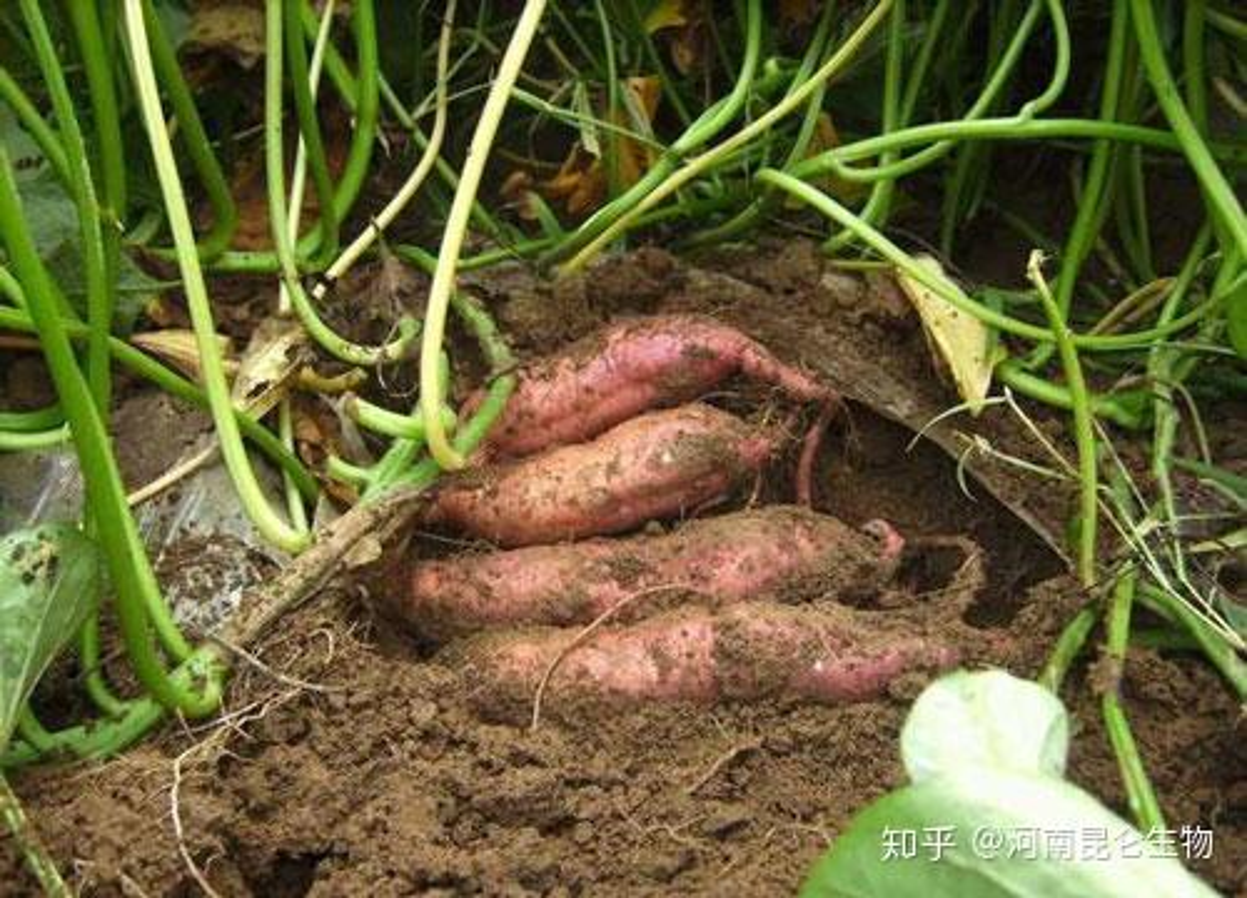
| closer one (the green stem near column 1078, row 427, the green leaf near column 986, row 727) | the green leaf |
| the green stem near column 1078, row 427 span across | 0.7 cm |
| direct distance the thick green stalk near column 973, row 305–the green leaf near column 986, row 727 | 23.8 cm |
| width of the cluster of sweet potatoes near column 669, row 582 | 20.2 cm |
